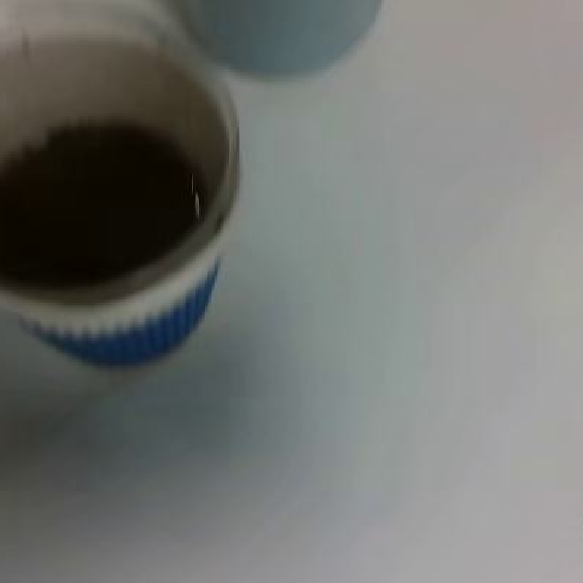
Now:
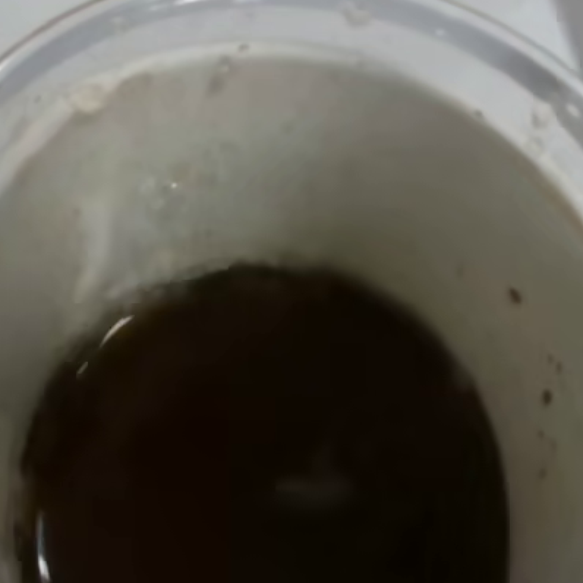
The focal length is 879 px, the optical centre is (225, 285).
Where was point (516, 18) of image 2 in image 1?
out of view
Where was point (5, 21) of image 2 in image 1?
out of view
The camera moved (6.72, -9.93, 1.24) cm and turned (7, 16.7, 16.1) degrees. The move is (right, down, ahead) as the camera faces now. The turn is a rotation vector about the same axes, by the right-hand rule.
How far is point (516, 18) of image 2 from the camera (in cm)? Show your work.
Same point in image 1: out of view, so can't triangulate
Depth by eye: about 43.4 cm
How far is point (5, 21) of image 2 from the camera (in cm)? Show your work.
Same point in image 1: out of view, so can't triangulate
Depth by eye: about 39.0 cm
